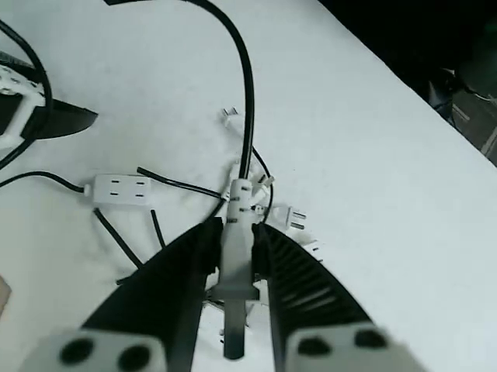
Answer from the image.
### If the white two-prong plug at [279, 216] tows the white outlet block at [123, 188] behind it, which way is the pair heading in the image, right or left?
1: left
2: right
2

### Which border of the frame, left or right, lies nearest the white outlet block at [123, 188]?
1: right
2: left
2

